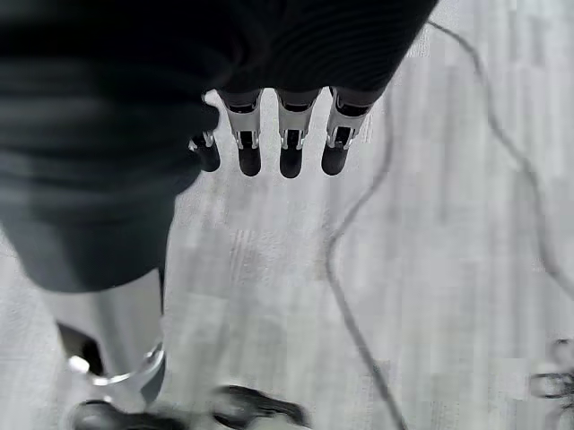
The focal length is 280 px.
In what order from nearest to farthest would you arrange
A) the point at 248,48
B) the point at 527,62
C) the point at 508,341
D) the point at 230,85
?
the point at 248,48 → the point at 230,85 → the point at 508,341 → the point at 527,62

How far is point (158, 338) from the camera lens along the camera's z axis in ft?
0.263

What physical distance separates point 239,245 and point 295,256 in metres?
0.124

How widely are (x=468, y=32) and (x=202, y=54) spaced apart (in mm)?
1032

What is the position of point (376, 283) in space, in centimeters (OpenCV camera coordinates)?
(22.8, 12.3, 62.5)

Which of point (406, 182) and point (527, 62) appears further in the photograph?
point (527, 62)

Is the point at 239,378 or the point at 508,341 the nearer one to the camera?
the point at 239,378

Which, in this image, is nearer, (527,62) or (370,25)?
(370,25)

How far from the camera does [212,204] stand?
0.622 meters

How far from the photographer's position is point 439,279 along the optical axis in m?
0.641

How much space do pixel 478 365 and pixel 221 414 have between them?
1.815 feet

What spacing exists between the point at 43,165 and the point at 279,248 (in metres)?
0.577

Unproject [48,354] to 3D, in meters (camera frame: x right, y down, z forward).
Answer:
(-0.427, 0.241, 0.535)

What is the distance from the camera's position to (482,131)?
0.725 m

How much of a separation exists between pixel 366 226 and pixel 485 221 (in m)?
0.298

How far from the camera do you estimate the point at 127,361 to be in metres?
0.072

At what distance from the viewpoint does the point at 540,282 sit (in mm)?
663

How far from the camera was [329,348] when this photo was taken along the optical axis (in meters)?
0.590

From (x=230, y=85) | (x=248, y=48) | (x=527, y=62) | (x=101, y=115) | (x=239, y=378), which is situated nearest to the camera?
(x=101, y=115)

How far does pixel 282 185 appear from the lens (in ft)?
2.120

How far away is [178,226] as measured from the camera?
1.987 ft

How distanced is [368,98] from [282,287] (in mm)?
518

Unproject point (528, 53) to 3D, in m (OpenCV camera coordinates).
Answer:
(0.713, -0.489, 0.776)
